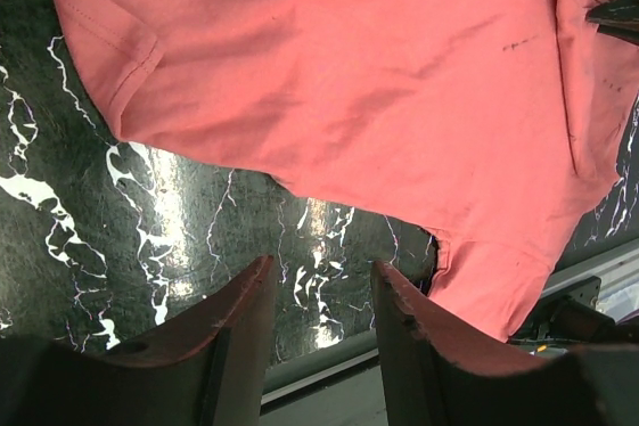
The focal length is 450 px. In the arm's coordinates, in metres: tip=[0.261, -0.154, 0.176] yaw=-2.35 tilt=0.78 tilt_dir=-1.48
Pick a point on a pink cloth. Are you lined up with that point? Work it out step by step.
Pink cloth: at (424, 80)
Spot straight below the gripper: (184, 174)
Offset right in the picture ≈ 0.192 m
Offset up in the picture ≈ 0.059 m
Picture right, in the arm's axes = (cos(yaw), sin(yaw)) = (cos(-2.35), sin(-2.35)) = (-0.703, -0.711)
Picture up, in the arm's axes = (-sin(yaw), cos(yaw)) = (0.711, -0.703)
Move = offset right × picture right + offset up × picture up = 0.192 × (-0.703, -0.711) + 0.059 × (0.711, -0.703) = (-0.093, -0.178) m
Target = tip + move = (0.261, -0.154) + (-0.093, -0.178) = (0.168, -0.332) m
Length of the move = √((-0.093)² + (-0.178)²) = 0.201 m
Lined up (within 0.02 m)? 0.201 ≥ 0.02, so no
